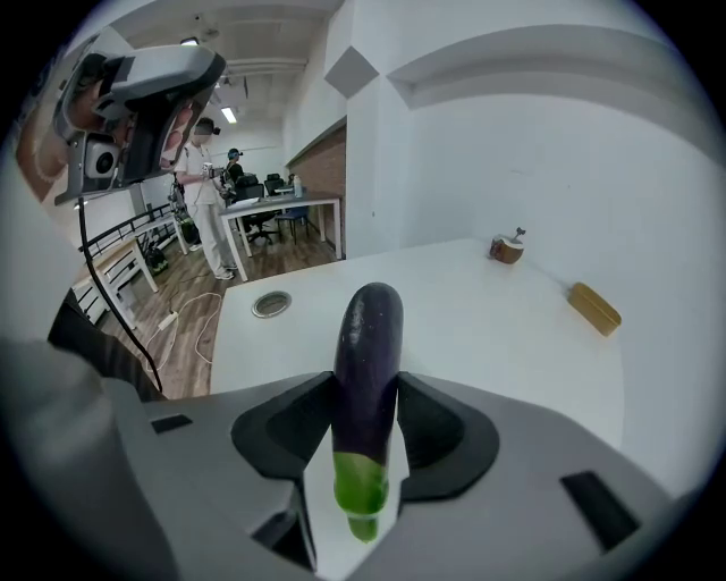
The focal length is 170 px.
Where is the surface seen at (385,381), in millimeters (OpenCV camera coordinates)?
(13, 56, 97)

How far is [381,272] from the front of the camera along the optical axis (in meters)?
0.36

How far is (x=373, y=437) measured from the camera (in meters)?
0.09

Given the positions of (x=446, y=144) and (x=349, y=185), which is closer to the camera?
(x=446, y=144)

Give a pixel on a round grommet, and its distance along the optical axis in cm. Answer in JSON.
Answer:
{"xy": [272, 303], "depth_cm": 26.9}

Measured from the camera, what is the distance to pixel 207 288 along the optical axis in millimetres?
1672

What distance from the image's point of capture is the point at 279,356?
0.637 ft

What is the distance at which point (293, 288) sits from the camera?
0.31 meters

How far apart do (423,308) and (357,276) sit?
0.477 feet

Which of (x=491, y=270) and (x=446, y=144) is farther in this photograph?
(x=446, y=144)

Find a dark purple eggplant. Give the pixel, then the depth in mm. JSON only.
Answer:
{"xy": [369, 373], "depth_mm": 96}

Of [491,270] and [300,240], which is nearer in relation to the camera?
[491,270]

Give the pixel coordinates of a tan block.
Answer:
(593, 309)

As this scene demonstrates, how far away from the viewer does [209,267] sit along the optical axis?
2.11 metres

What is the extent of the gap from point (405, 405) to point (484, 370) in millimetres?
158

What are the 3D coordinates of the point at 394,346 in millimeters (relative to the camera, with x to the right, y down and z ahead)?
(19, 37, 108)

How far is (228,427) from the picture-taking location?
0.04 metres

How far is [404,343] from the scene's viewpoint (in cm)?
21.9

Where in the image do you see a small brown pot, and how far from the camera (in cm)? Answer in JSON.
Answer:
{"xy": [506, 247], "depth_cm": 41.4}

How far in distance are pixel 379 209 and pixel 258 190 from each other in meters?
3.15

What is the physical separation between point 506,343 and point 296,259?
241.1 centimetres
